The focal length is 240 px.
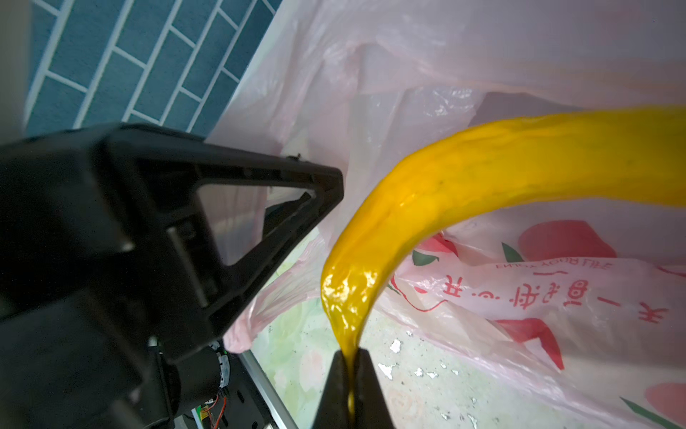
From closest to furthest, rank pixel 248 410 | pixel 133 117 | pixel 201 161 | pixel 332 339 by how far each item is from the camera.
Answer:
pixel 201 161, pixel 332 339, pixel 248 410, pixel 133 117

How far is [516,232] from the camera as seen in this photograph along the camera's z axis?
0.652ft

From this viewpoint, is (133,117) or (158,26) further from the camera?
(133,117)

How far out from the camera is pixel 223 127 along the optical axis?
0.08m

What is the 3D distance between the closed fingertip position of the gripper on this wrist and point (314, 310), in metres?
0.19

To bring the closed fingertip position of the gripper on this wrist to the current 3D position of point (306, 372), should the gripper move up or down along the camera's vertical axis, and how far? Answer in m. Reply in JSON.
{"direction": "down", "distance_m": 0.104}

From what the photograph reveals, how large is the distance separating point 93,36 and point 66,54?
0.125 feet

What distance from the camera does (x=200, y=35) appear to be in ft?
1.23

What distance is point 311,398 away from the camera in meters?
0.26

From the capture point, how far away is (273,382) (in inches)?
11.29

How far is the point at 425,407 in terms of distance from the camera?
0.703ft

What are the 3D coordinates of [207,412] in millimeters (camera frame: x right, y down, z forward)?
(-178, 222, 304)

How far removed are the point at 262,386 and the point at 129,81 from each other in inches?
17.41

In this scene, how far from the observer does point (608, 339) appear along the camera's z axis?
16.8cm

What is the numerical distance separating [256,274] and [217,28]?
18.20 inches

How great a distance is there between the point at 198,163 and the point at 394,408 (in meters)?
0.25

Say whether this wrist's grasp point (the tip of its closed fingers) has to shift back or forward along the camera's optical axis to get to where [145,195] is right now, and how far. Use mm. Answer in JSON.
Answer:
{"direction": "back", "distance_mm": 35}

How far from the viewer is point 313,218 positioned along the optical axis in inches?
4.19

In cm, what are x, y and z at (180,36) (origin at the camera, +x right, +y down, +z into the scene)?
(-25.1, -26.2, 36.1)

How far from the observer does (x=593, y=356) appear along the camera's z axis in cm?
17.0

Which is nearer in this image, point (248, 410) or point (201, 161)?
point (201, 161)

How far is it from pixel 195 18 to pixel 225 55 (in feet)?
0.20

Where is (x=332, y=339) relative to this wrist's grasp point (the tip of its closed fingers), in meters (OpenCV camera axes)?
(-0.016, 0.066, 0.165)

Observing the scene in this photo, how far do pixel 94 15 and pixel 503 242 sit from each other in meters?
0.52

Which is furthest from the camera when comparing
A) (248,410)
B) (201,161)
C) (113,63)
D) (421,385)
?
(113,63)

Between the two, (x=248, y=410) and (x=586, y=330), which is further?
(x=248, y=410)

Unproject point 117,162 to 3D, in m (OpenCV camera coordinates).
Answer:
(-0.053, -0.013, 0.055)
